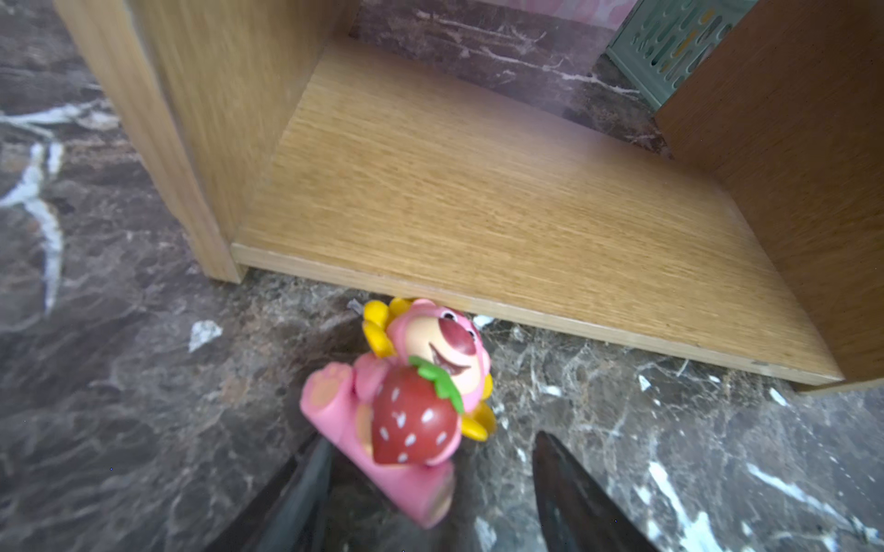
The sideways and vertical offset from the gripper's axis to the strawberry is one centimetre left and three centimetres up.
The approach depth from the fingertips to the bottom tier is about nine centimetres.
The sideways and vertical offset from the gripper's axis to the bottom tier is two centimetres right and five centimetres up.
